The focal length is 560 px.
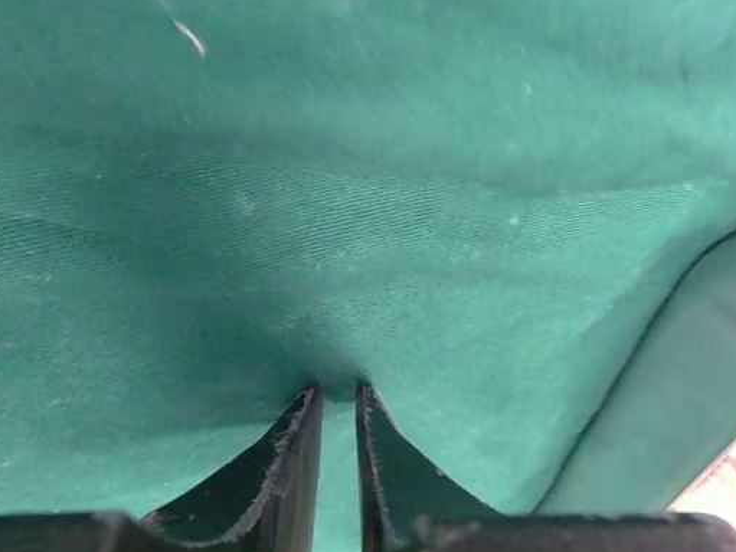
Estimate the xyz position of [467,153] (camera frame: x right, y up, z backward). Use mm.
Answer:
(20, 25, -115)

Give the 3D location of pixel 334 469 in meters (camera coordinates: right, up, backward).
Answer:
(-0.010, -0.060, -0.172)

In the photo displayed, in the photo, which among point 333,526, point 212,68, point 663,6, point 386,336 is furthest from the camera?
point 333,526

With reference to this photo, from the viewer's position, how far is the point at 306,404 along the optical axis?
0.123 meters

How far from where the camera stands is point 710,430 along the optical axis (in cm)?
16.6

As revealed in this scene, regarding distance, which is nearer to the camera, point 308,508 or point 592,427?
point 308,508

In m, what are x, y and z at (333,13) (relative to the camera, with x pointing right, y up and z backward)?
(-0.005, 0.041, -0.089)

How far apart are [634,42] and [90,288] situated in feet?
0.388

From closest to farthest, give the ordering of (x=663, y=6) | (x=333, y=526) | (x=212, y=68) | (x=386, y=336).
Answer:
1. (x=212, y=68)
2. (x=663, y=6)
3. (x=386, y=336)
4. (x=333, y=526)

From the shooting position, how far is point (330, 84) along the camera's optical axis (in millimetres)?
96

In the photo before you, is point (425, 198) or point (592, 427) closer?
point (425, 198)

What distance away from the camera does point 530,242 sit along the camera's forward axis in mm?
141

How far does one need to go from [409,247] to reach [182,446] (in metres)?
0.074

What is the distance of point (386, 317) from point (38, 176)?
0.079 metres

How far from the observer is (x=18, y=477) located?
0.400 feet

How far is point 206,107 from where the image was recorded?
92mm

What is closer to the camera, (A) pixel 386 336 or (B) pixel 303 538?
(B) pixel 303 538

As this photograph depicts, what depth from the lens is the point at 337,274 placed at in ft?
0.401

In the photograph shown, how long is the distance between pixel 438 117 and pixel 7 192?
0.074 m

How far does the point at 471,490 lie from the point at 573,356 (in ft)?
0.241

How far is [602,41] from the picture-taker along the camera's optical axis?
0.371 feet

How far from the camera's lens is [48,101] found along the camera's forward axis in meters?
0.082

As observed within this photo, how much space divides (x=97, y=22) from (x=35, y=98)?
0.015 meters
